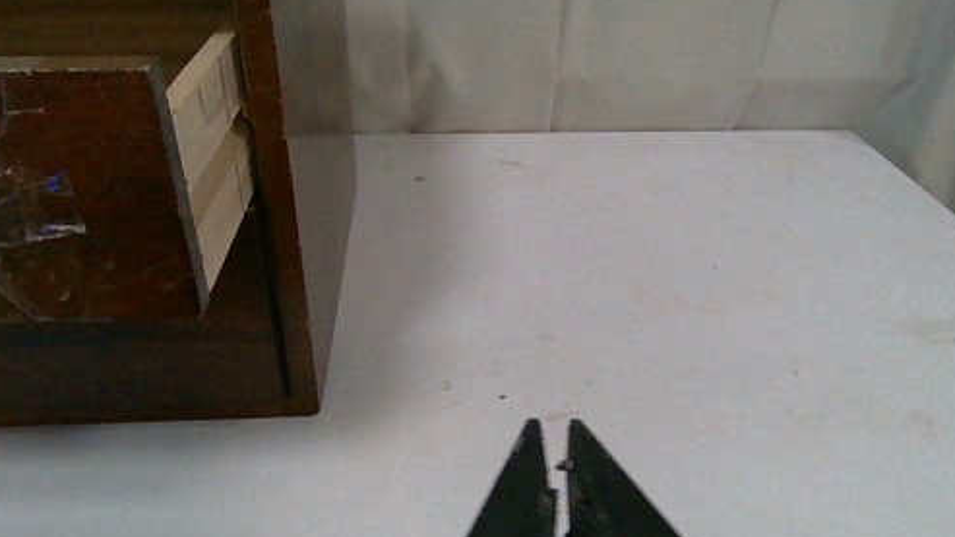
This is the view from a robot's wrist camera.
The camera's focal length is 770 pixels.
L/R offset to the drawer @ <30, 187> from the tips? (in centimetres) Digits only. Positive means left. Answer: +12.9
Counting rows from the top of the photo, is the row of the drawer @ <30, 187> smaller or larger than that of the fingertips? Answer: smaller
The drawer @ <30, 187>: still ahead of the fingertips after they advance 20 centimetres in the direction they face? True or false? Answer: false
